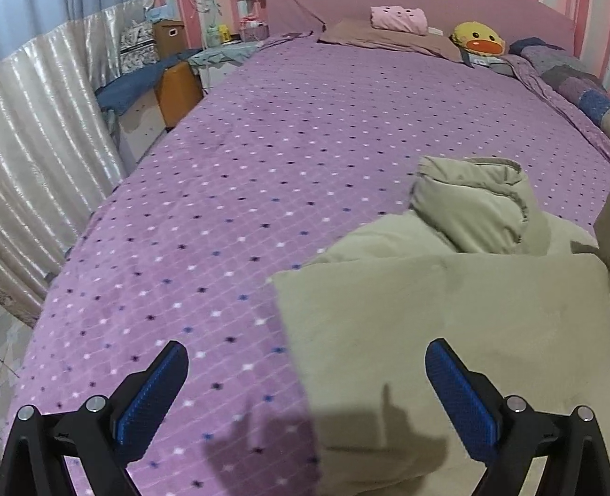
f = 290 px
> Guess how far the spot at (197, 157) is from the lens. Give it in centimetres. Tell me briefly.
About 51 cm.
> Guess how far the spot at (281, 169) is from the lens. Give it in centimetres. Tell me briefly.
About 46 cm.
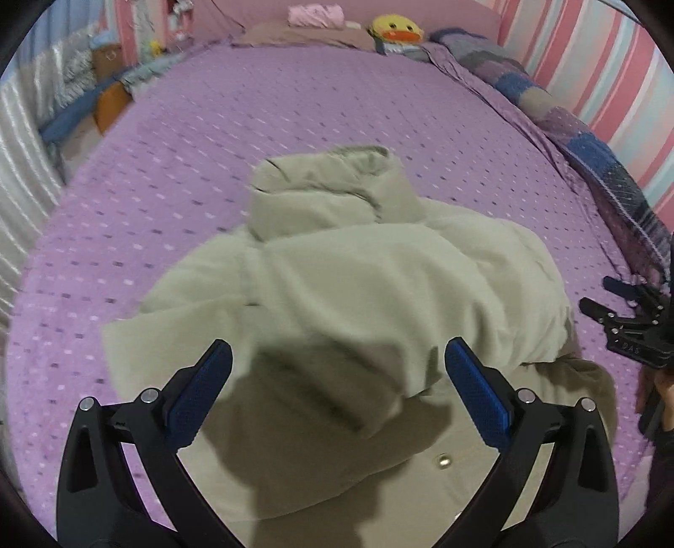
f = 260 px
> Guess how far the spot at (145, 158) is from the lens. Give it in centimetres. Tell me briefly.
About 38 cm.
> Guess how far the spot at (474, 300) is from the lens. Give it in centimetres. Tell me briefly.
About 14 cm.
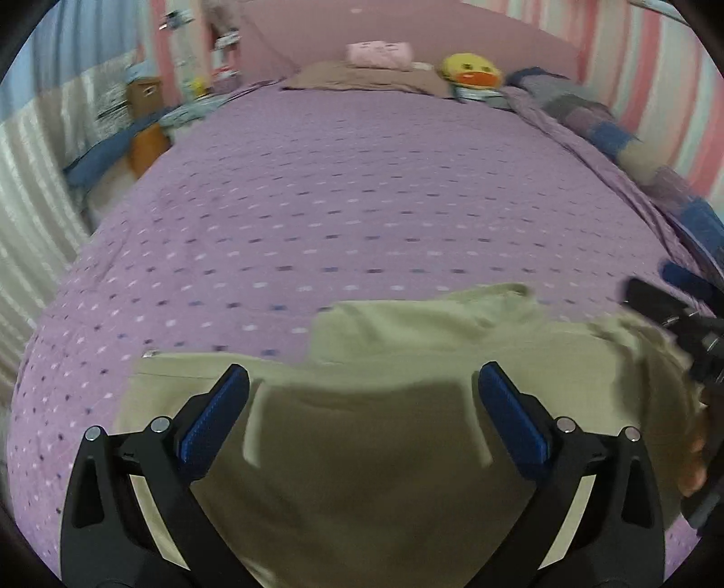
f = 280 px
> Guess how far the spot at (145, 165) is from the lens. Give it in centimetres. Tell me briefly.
About 109 cm.
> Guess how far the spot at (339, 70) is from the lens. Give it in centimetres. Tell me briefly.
About 96 cm.
